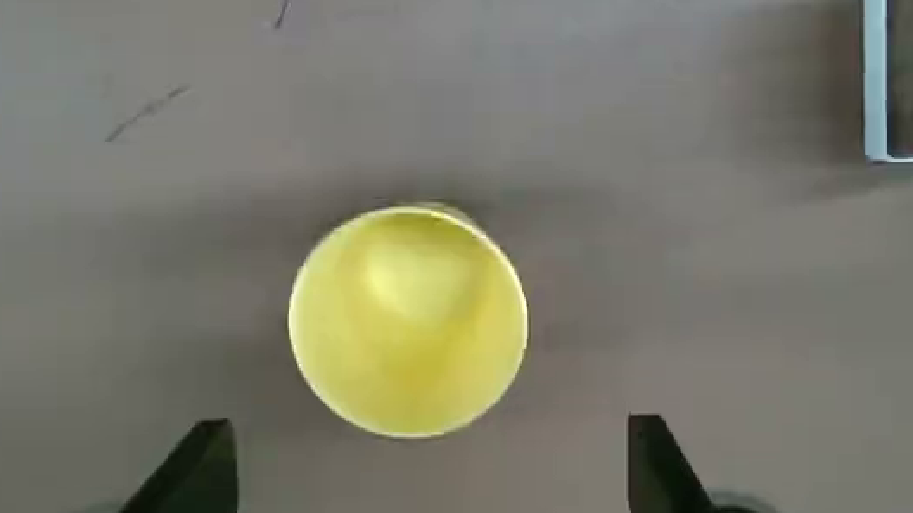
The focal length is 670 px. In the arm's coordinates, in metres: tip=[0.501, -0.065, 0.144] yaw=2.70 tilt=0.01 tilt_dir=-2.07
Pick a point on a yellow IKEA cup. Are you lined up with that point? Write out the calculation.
Yellow IKEA cup: at (407, 318)
Going straight down, the gripper lands at: (455, 281)
Error right in the image: about -0.021 m
Error up in the image: about -0.017 m
Image right, in the arm's axes = (cos(yaw), sin(yaw)) = (cos(2.70), sin(2.70)) = (-0.904, 0.427)
Image up, in the arm's axes = (-sin(yaw), cos(yaw)) = (-0.427, -0.904)
Move = error right * image right + error up * image up = -0.021 * (-0.904, 0.427) + (-0.017) * (-0.427, -0.904) = (0.026, 0.006) m
Goal = tip + move = (0.501, -0.065) + (0.026, 0.006) = (0.527, -0.059) m
Length of the move = sqrt(0.026^2 + 0.006^2) = 0.027 m
Lined up (within 0.02 m)? 0.027 >= 0.02, so no
